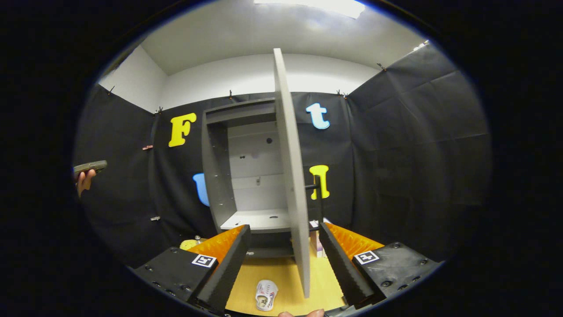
The depth of the spot at pixel (312, 154) is 1.03 m.
From the spot at pixel (375, 189) to the spot at pixel (312, 154) it is 0.56 m.
The depth of the spot at pixel (373, 221) is 0.86 m.
Looking at the spot at pixel (375, 189) and the spot at pixel (388, 216), the camera sits closer to the spot at pixel (388, 216).
Measured from the camera, the spot at pixel (195, 71) is 1.05 m away.
The distance between the lens and the spot at pixel (330, 135) is 1.06 m.
